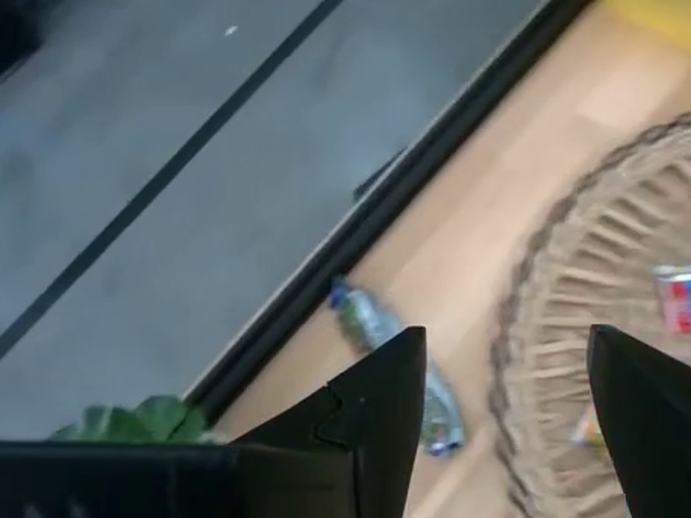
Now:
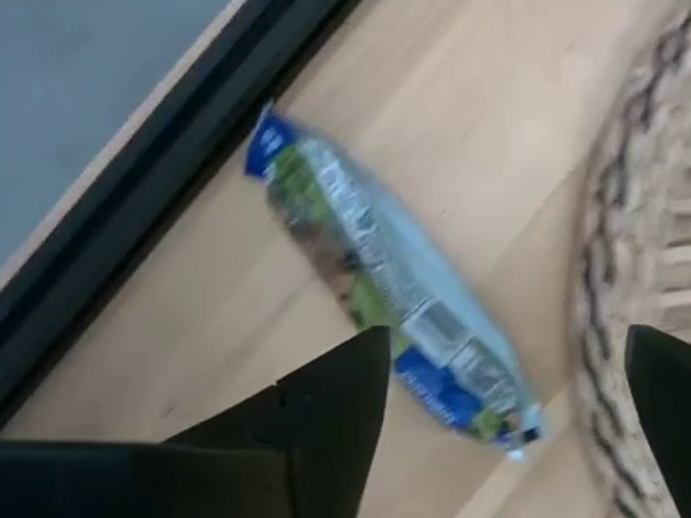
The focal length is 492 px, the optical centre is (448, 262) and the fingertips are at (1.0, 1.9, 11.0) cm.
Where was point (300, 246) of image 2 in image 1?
[347, 341]
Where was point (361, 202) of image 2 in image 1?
[378, 319]
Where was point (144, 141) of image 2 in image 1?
[284, 295]
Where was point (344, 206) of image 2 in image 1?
[368, 321]
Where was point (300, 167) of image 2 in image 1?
[349, 304]
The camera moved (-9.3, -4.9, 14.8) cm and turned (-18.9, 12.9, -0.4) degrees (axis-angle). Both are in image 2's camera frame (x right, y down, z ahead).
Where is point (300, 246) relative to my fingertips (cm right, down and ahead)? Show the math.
Match in image 1: (347, 341)
Lens distortion: small
With the camera's turn undone = (347, 341) rotated by (18.9, -12.9, 0.4) degrees = (222, 175)
Parallax in x = 222 - 300 = -78 px
Pixels from centre = 222 - 448 = -226 px
Depth = (focal length × move right - pixels from centre × move ahead) / parallax = (492 × (-9.3) - (-226) × 14.8) / (-78) = (-4575.6 - (-3344.8)) / (-78) = -1230.8 / (-78) = 15.8 cm
Right of the camera = (x - centre x) × depth / focal length = (300 - 448) × 15.8 / 492 = -4.8 cm
Down from the camera = (y - centre y) × depth / focal length = (246 - 262) × 15.8 / 492 = -0.5 cm
From the fingertips = (right, down, depth) - fingertips = (-4.8, -0.5, 15.8) - (1.0, 1.9, 11.0) = (-5.8, -2.4, 4.8) cm
Between the fingers? no
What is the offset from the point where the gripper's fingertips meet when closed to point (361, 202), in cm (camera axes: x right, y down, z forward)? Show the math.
Match in image 1: (378, 319)
Lens distortion: small
With the camera's turn undone = (378, 319) rotated by (18.9, -12.9, 0.4) degrees = (256, 152)
Parallax in x = 256 - 361 = -105 px
Pixels from centre = 256 - 448 = -192 px
Depth = (focal length × move right - pixels from centre × move ahead) / parallax = (492 × (-9.3) - (-192) × 14.8) / (-105) = (-4575.6 - (-2841.6)) / (-105) = -1734 / (-105) = 16.5 cm
Right of the camera = (x - centre x) × depth / focal length = (361 - 448) × 16.5 / 492 = -2.9 cm
Down from the camera = (y - centre y) × depth / focal length = (202 - 262) × 16.5 / 492 = -2.0 cm
From the fingertips = (right, down, depth) - fingertips = (-2.9, -2.0, 16.5) - (1.0, 1.9, 11.0) = (-3.9, -3.9, 5.5) cm
Between the fingers? no
